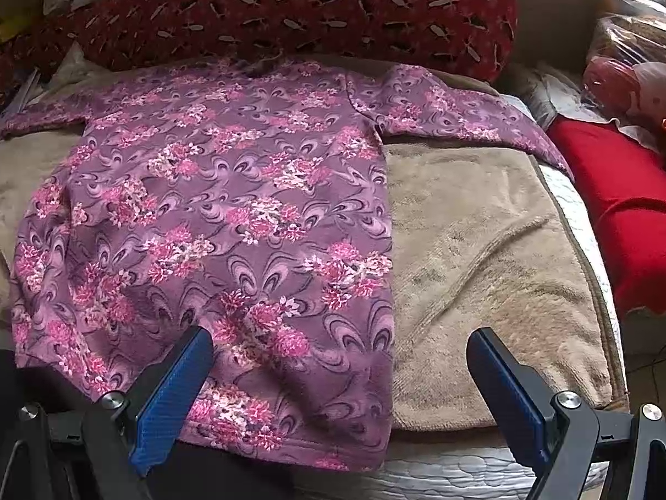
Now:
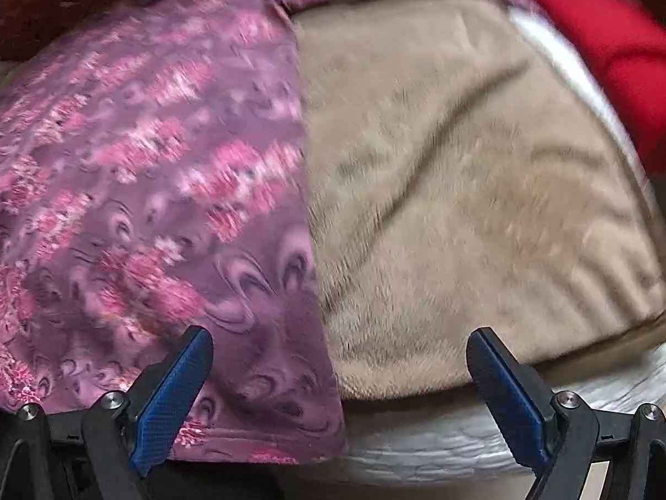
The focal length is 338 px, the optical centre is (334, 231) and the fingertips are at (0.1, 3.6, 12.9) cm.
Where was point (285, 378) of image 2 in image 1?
[360, 407]
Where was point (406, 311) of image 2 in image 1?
[442, 377]
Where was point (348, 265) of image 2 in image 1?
[412, 342]
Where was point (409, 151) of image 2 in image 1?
[458, 275]
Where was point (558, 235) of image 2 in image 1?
[542, 344]
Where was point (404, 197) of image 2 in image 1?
[450, 306]
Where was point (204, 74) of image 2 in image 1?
[313, 172]
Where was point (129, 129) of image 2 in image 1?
[250, 199]
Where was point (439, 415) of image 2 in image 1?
[445, 452]
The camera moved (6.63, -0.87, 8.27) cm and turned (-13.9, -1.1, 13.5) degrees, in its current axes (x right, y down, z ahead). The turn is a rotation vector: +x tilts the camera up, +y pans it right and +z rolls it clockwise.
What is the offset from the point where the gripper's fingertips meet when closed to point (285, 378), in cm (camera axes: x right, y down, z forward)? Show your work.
Same point in image 1: (360, 407)
Lens distortion: too large to triangulate
Depth by eye ≈ 14.7 cm
Right of the camera ≈ -2.3 cm
Down from the camera ≈ 6.9 cm
From the fingertips = (right, down, depth) − fingertips = (-2.3, 6.9, 14.7) − (0.1, 3.6, 12.9) = (-2.4, 3.3, 1.8) cm
If I closed now, would that point be between the fingertips? no
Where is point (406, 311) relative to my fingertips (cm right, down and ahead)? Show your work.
Same point in image 1: (442, 377)
Lens distortion: too large to triangulate
Depth by eye ≈ 16.0 cm
Right of the camera = (x − centre x) × depth ÷ focal length = (406 − 334) × 16.0 ÷ 338 = 3.4 cm
Down from the camera = (y − centre y) × depth ÷ focal length = (311 − 231) × 16.0 ÷ 338 = 3.8 cm
From the fingertips = (right, down, depth) − fingertips = (3.4, 3.8, 16.0) − (0.1, 3.6, 12.9) = (3.3, 0.2, 3.1) cm
If I closed now, would that point be between the fingertips? no
